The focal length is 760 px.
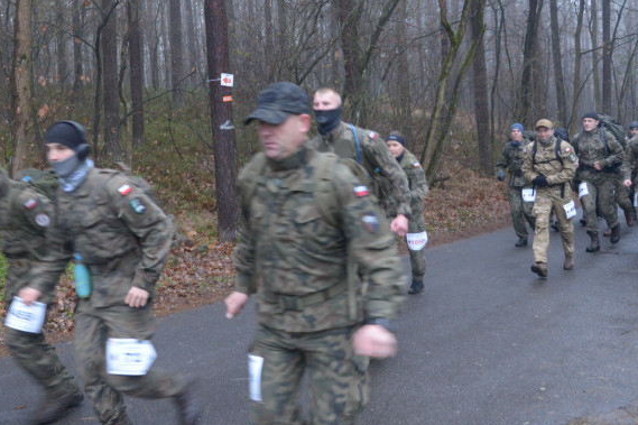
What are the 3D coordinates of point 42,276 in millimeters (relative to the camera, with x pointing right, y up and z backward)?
(-1818, -423, -4831)

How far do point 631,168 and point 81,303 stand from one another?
10.0 metres

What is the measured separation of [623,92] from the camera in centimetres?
3263

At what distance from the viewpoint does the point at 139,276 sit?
4.45 m

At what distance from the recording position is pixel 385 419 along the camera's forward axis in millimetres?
5299

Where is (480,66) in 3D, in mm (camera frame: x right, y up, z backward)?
(4572, 4194, -22143)

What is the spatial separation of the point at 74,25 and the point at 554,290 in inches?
439

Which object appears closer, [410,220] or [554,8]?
[410,220]

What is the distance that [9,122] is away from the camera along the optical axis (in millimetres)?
13951

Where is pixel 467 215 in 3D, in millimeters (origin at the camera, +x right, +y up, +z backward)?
(3140, -49, -16819)

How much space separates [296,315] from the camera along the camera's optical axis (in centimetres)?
359

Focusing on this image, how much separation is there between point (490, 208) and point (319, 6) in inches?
284

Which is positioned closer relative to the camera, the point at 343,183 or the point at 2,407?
the point at 343,183

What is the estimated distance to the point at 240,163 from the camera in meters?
15.0

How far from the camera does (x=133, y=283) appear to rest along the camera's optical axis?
4.46 metres

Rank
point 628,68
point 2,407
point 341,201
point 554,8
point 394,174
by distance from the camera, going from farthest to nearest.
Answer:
point 628,68, point 554,8, point 394,174, point 2,407, point 341,201

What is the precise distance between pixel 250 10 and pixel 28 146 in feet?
17.9

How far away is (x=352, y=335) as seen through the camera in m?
3.62

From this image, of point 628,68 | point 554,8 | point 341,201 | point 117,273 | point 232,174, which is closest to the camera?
point 341,201

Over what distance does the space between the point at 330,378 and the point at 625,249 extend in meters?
10.4

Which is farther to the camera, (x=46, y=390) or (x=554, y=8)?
(x=554, y=8)

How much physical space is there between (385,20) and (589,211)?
5.51 metres

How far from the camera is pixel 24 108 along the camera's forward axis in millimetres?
10563
